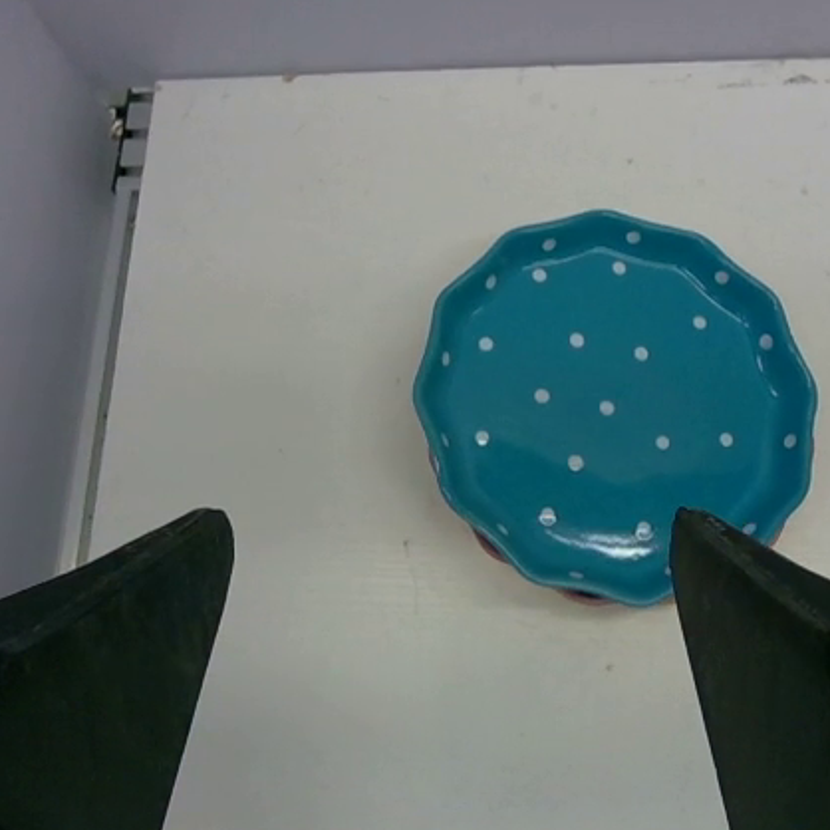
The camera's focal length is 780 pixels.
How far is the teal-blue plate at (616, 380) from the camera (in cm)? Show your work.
True size: about 19.3 cm
Edge pixels: (443, 491), (781, 310)
Apparent size = sqrt((781 - 443)^2 + (491 - 310)^2) = 383 px
Distance = focal length * true size / apparent size = 780 * 19.3 / 383 = 39.3 cm
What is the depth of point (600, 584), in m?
0.348
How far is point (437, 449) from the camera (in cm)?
35.7
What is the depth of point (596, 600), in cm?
37.0
